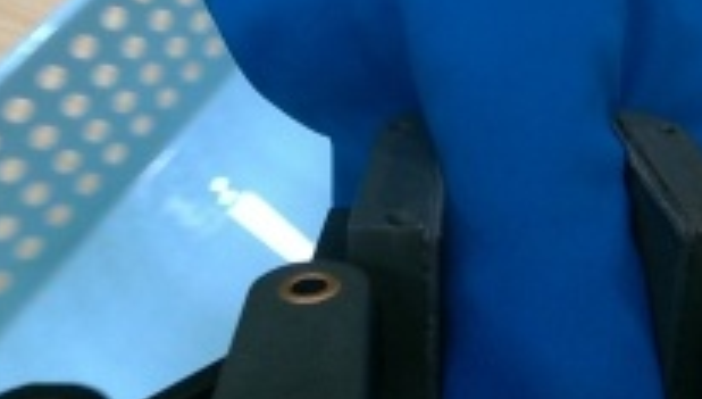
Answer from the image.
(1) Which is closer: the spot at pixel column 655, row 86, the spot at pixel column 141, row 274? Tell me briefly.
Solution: The spot at pixel column 655, row 86.
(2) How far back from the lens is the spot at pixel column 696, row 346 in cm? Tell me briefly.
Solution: 7 centimeters or so.
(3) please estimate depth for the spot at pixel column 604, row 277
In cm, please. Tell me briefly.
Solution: That's 8 centimeters.
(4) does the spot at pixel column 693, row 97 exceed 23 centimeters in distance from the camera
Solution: No.
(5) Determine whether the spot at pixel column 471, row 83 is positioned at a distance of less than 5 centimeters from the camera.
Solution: No.
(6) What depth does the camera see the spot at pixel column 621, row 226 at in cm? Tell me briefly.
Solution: The camera is 8 centimeters from the spot at pixel column 621, row 226.
